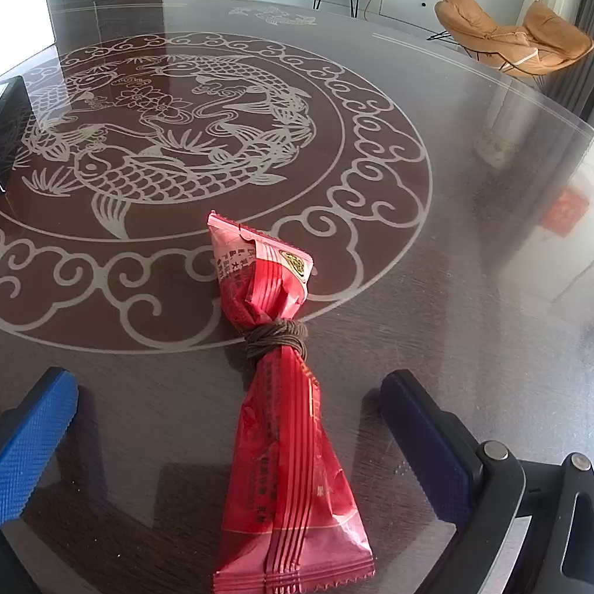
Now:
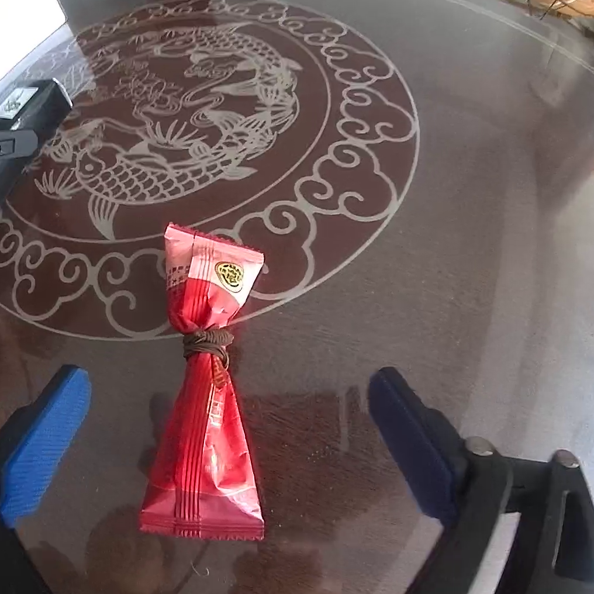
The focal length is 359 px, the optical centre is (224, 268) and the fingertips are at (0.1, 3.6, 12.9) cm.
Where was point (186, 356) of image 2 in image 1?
[256, 356]
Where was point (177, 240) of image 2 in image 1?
[224, 228]
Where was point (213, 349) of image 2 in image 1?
[295, 342]
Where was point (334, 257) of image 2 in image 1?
[380, 259]
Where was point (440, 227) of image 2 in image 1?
[464, 234]
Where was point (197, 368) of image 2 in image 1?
[283, 363]
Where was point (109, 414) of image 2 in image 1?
[132, 440]
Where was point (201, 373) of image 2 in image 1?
[291, 368]
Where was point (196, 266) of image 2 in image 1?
[262, 248]
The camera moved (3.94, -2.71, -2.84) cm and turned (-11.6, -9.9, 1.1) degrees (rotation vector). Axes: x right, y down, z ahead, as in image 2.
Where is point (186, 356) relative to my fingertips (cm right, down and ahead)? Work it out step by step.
Same point in image 1: (256, 356)
Lens distortion: small
With the camera's turn undone = (256, 356) rotated by (11.6, 9.9, -1.1) degrees = (320, 282)
Disparity in x = 320 - 186 = 134 px
Pixels from centre = 320 - 224 = 96 px
Depth = (focal length · move right - pixels from centre · move ahead) / disparity = (359 · 3.94 - 96 · (-2.84)) / 134 = (1414.46 - (-272.64)) / 134 = 1687.1 / 134 = 12.6 cm
Right of the camera = (x - centre x) · depth / focal length = (186 - 224) · 12.6 / 359 = -1.3 cm
Down from the camera = (y - centre y) · depth / focal length = (356 - 268) · 12.6 / 359 = 3.1 cm
Offset = (right, down, depth) - fingertips = (-1.3, 3.1, 12.6) - (0.1, 3.6, 12.9) = (-1.4, -0.5, -0.3) cm
Between the fingers? yes
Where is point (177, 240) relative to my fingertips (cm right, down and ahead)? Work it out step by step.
Same point in image 1: (224, 228)
Lens distortion: small
With the camera's turn undone = (224, 228) rotated by (11.6, 9.9, -1.1) degrees = (287, 150)
Disparity in x = 287 - 177 = 110 px
Pixels from centre = 287 - 224 = 63 px
Depth = (focal length · move right - pixels from centre · move ahead) / disparity = (359 · 3.94 - 63 · (-2.84)) / 110 = (1414.46 - (-178.92)) / 110 = 1593.38 / 110 = 14.5 cm
Right of the camera = (x - centre x) · depth / focal length = (177 - 224) · 14.5 / 359 = -1.9 cm
Down from the camera = (y - centre y) · depth / focal length = (240 - 268) · 14.5 / 359 = -1.1 cm
Offset = (right, down, depth) - fingertips = (-1.9, -1.1, 14.5) - (0.1, 3.6, 12.9) = (-2.0, -4.7, 1.6) cm
Between the fingers? no
